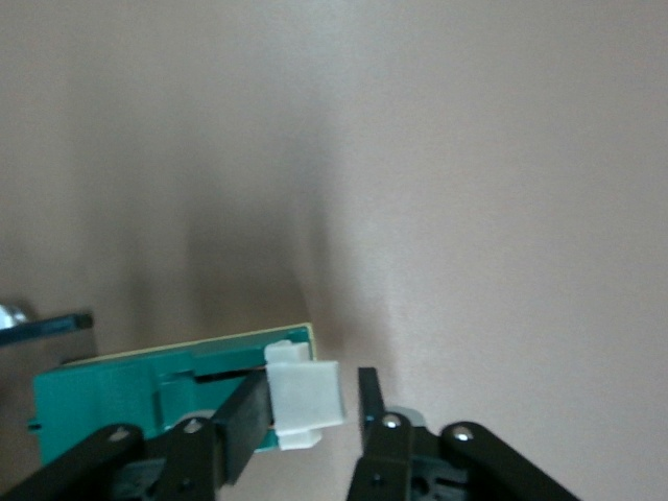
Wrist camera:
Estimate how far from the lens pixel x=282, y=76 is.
21.3 cm
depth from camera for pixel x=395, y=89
21.5 cm
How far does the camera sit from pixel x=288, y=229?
20.8 cm
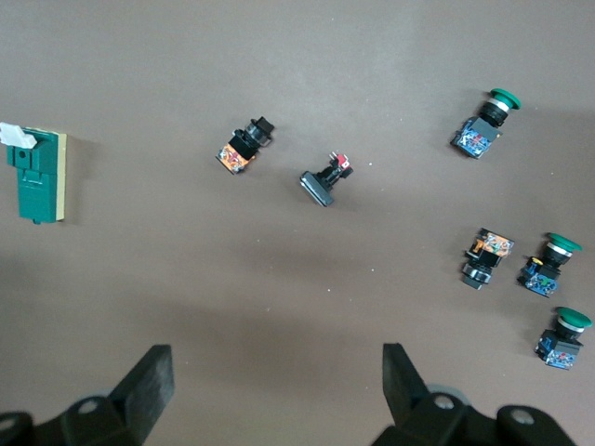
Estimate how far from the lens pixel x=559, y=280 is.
49.2 cm
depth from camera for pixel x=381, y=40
43.2 cm
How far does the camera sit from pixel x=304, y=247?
50.2 cm
